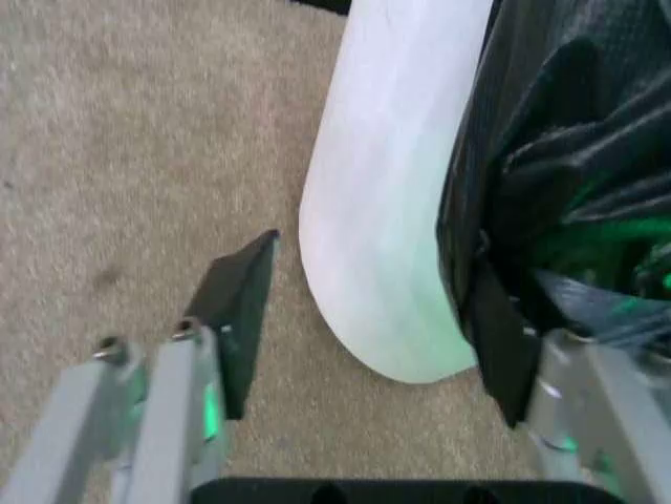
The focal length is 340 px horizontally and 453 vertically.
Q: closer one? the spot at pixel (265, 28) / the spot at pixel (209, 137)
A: The spot at pixel (209, 137) sits closer.
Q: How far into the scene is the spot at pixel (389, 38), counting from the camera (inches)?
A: It's roughly 6 inches from the lens.
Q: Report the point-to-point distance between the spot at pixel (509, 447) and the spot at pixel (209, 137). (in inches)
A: Approximately 14 inches.
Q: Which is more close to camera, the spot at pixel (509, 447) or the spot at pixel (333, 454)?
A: It looks like the spot at pixel (333, 454) is nearer.
